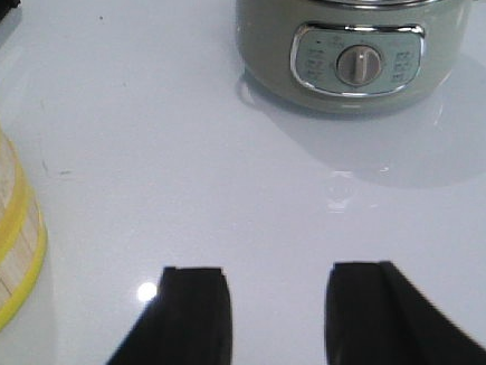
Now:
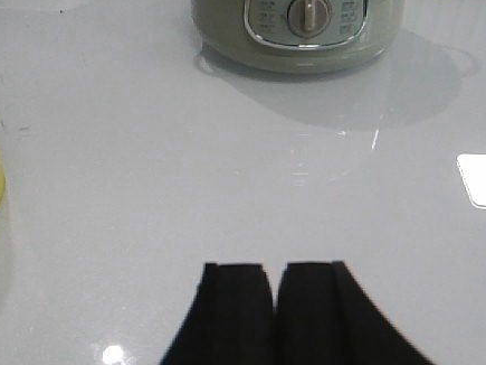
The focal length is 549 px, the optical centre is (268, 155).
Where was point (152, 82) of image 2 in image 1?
[192, 115]
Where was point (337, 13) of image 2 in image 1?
[390, 64]
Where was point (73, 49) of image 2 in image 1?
[113, 68]
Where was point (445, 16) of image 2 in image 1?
out of view
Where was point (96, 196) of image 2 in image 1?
[135, 261]
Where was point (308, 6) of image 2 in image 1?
[360, 57]
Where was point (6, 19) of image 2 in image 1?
[45, 25]
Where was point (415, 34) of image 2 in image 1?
[471, 57]
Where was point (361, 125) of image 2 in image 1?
[407, 182]
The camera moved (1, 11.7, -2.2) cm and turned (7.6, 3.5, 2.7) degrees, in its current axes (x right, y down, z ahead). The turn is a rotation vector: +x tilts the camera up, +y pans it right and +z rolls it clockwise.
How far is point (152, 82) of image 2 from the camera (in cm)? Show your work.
Same point in image 1: (192, 115)
Lens distortion: small
With the camera's turn undone = (192, 115) rotated by (-7.6, -3.5, -2.7) degrees = (157, 192)
Parallax in y = 192 − 82 = 110 px
Pixels from centre = 192 − 155 = 37 px
Depth = (focal length × move down − pixels from centre × move ahead) / parallax = (549 × 11.7 − 37 × (-2.2)) / 110 = (6423.3 − (-81.4)) / 110 = 6504.7 / 110 = 59.1 cm
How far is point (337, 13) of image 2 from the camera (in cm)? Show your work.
Same point in image 1: (390, 64)
Lens distortion: small
With the camera's turn undone = (390, 64) rotated by (-7.6, -3.5, -2.7) degrees = (351, 134)
Parallax in y = 134 − 13 = 121 px
Pixels from centre = 134 − 155 = -21 px
Depth = (focal length × move down − pixels from centre × move ahead) / parallax = (549 × 11.7 − (-21) × (-2.2)) / 121 = (6423.3 − 46.2) / 121 = 6377.1 / 121 = 52.7 cm
